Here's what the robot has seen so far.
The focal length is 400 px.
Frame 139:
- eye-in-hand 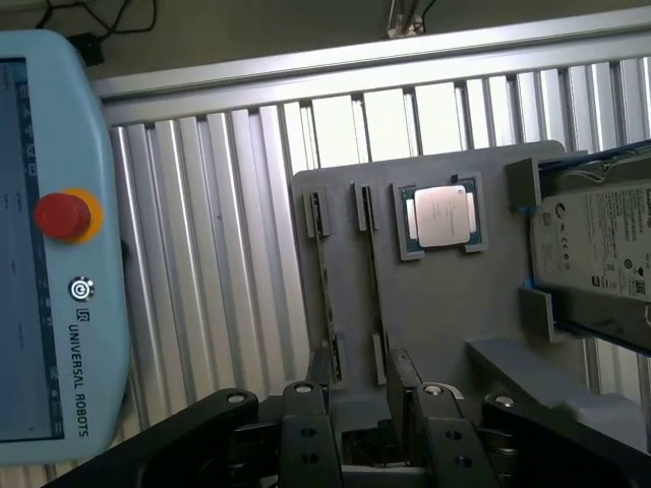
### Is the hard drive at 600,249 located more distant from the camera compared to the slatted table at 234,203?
no

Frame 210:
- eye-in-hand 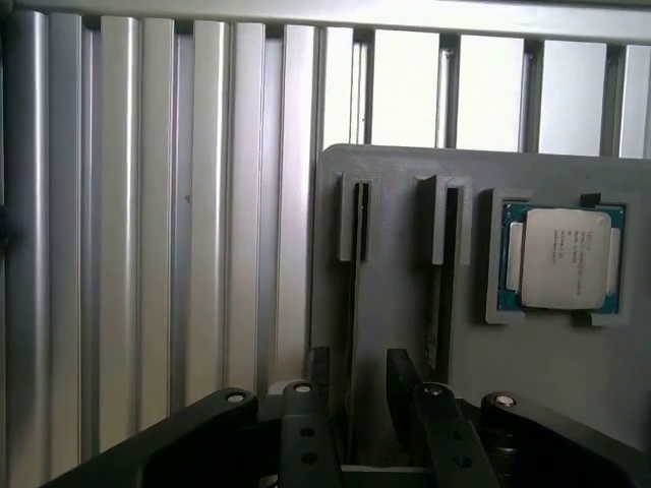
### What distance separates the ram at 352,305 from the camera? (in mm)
174 mm

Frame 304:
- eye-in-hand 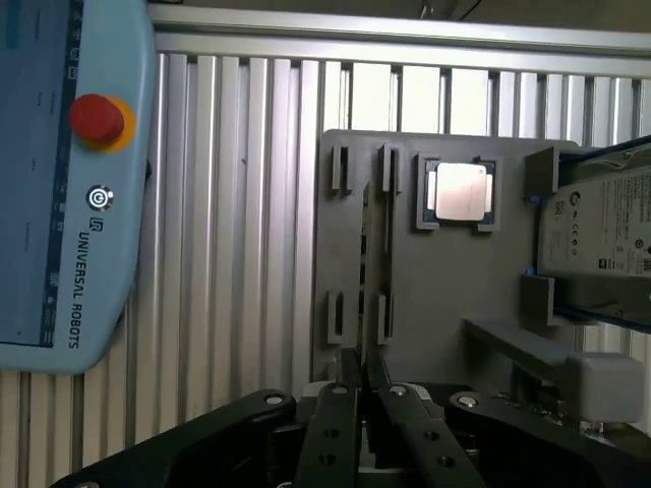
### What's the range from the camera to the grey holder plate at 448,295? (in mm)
312 mm

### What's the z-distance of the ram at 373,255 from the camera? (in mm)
309 mm

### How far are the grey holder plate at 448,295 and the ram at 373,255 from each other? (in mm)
66 mm

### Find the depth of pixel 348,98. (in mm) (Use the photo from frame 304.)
317 mm

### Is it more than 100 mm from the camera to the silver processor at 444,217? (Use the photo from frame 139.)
yes

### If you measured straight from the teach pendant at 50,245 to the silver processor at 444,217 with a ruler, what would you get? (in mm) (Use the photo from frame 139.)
272 mm

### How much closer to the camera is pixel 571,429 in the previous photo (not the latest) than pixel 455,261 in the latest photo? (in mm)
225 mm

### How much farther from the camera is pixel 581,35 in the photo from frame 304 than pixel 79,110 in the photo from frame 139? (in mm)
59 mm

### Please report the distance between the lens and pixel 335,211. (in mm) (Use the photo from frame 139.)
302 mm

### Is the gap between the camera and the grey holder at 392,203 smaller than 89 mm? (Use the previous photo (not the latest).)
no

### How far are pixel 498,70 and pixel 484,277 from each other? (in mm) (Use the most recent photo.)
168 mm

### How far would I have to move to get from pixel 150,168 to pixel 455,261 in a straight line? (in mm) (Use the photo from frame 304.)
247 mm

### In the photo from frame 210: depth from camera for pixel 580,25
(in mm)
184 mm

